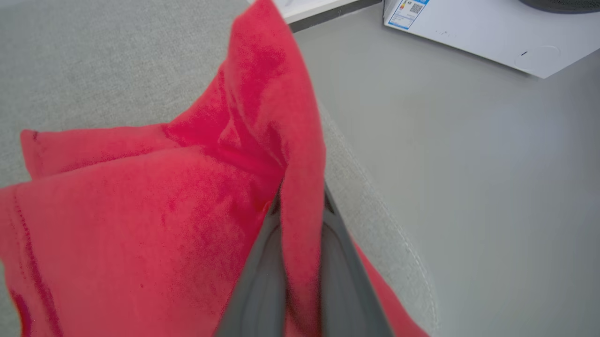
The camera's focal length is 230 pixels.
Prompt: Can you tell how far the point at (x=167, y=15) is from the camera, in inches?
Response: Depth: 8.9 inches.

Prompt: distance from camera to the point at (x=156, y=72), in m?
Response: I'd say 0.198 meters.

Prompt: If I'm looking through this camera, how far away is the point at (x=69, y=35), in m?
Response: It's 0.197 meters away.

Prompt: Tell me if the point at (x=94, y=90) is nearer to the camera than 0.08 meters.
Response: No

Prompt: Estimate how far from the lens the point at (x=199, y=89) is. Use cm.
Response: 19.9 centimeters from the camera.

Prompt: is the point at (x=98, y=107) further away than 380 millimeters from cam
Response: No

